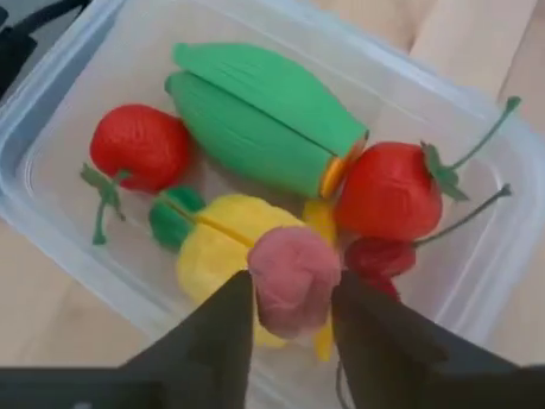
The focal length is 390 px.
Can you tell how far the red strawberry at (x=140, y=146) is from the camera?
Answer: 6.1 inches.
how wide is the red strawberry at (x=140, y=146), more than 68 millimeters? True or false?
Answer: false
